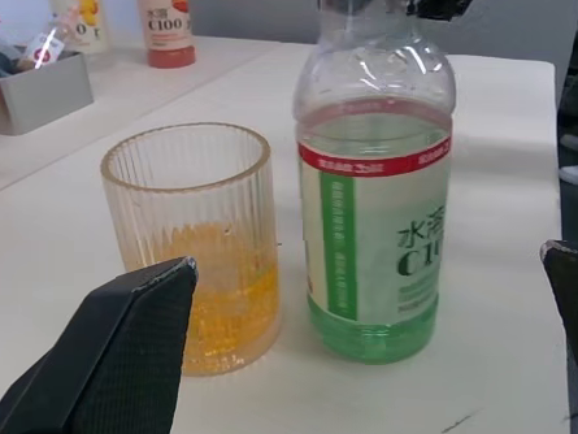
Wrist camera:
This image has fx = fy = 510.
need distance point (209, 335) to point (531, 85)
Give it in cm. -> They're about 49.3 centimetres apart.
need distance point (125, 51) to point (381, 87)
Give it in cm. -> They're about 66.9 centimetres apart.
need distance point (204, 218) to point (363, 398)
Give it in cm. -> They're about 9.8 centimetres apart.
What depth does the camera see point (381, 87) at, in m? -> 0.176 metres or so.
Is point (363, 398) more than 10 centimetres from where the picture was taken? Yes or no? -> yes
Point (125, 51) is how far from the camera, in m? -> Approximately 0.756 metres.
